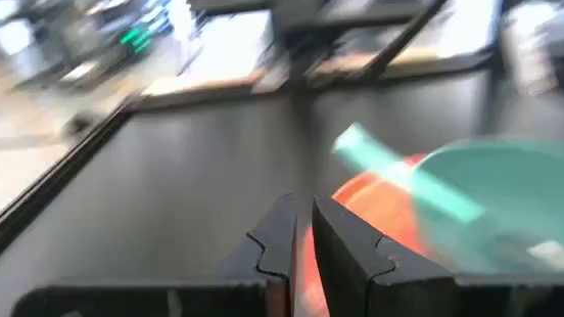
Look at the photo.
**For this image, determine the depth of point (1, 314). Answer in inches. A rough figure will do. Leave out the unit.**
12

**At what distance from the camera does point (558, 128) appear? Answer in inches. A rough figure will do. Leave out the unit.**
16

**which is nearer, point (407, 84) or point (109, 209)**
point (109, 209)

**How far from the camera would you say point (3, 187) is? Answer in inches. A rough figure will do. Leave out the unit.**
84

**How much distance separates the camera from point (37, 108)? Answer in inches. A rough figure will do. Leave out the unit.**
135

